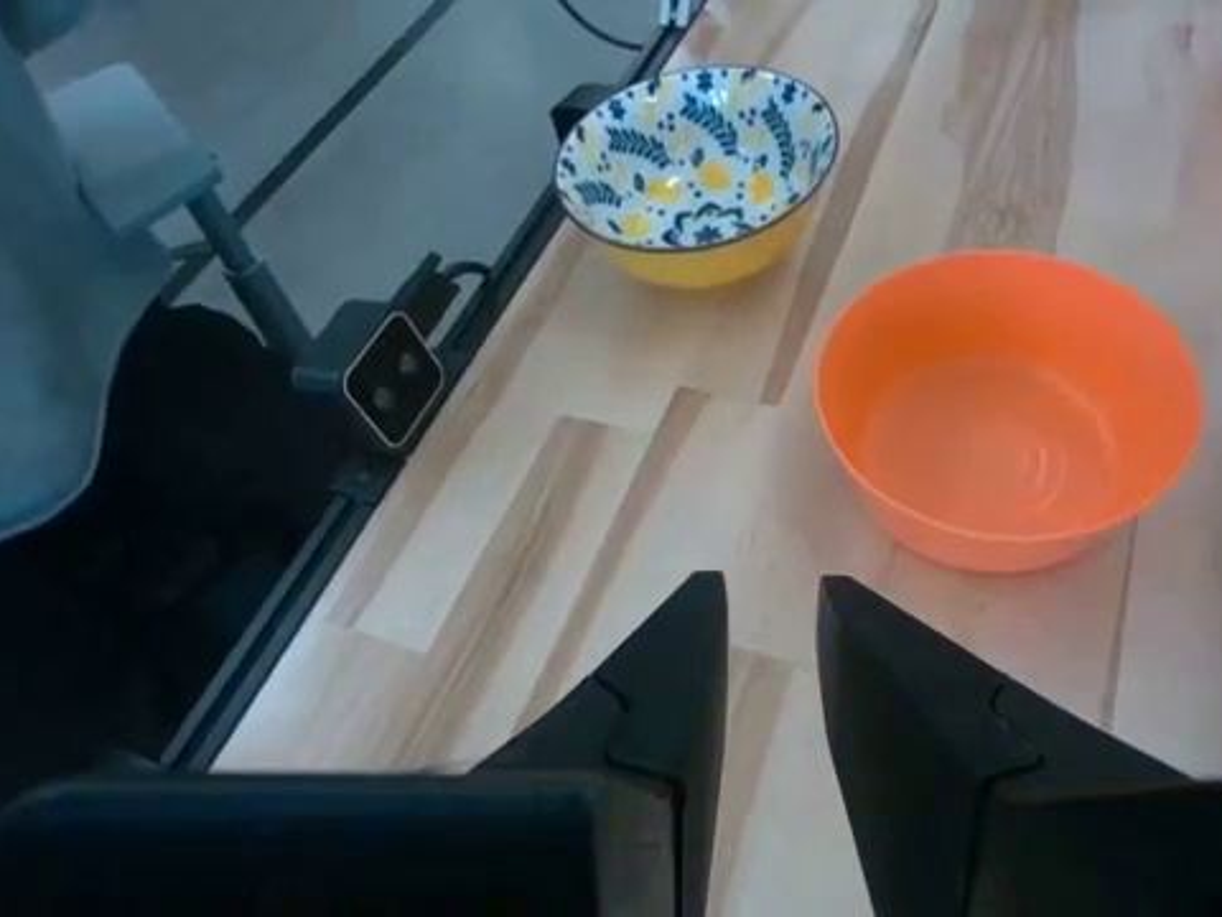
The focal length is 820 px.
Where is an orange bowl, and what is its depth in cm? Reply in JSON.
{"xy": [1009, 403], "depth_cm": 30.8}
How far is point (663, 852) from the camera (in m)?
0.052
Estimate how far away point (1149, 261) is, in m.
0.342
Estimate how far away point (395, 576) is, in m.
0.312
